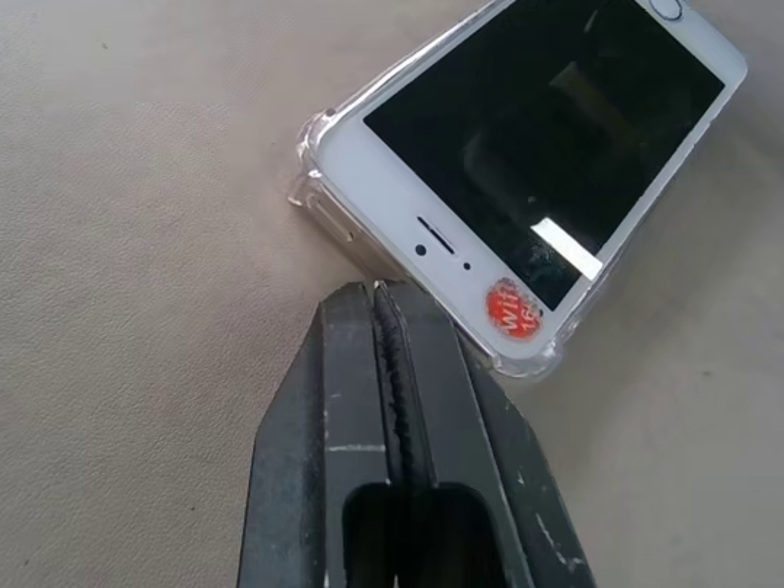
Question: Quick check: is the red sticker near (514,313) more than 26 mm wide? Answer in JSON.
Answer: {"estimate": false}

Question: With the red sticker near (514,313) as the reference, is the white smartphone near (511,153) down or up on screen? Answer in JSON.
Answer: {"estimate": "up"}

